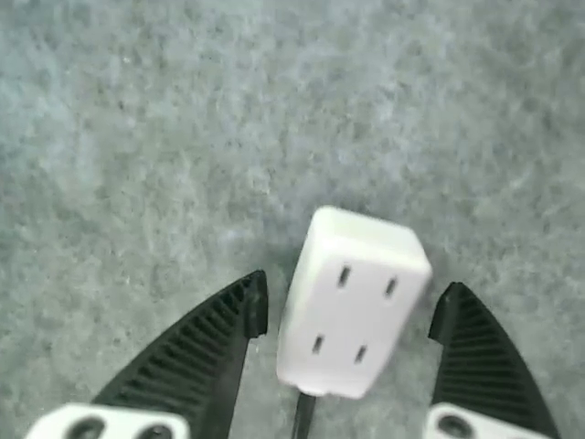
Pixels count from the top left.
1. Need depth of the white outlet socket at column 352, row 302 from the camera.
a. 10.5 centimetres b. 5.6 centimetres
a
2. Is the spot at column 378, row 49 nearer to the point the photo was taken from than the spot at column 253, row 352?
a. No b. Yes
b
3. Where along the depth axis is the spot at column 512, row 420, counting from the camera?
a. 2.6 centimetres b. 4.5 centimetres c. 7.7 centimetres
c
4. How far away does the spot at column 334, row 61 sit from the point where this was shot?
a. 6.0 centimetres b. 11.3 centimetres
b
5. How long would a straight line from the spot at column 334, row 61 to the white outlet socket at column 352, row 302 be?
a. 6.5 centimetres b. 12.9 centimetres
a
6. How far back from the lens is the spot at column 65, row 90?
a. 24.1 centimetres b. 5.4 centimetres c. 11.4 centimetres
c
